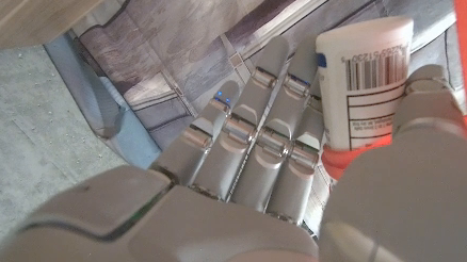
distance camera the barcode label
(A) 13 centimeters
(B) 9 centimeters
(B) 9 centimeters
